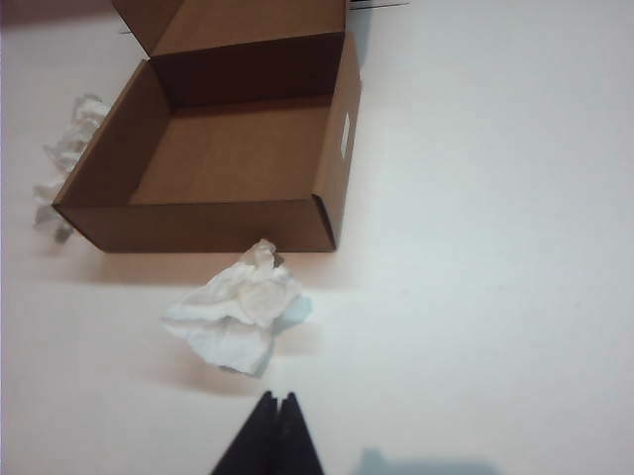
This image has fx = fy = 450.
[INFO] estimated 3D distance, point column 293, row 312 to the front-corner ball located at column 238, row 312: 3.8cm
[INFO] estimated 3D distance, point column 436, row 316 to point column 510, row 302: 4.5cm
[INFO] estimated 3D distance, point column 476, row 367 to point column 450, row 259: 7.3cm
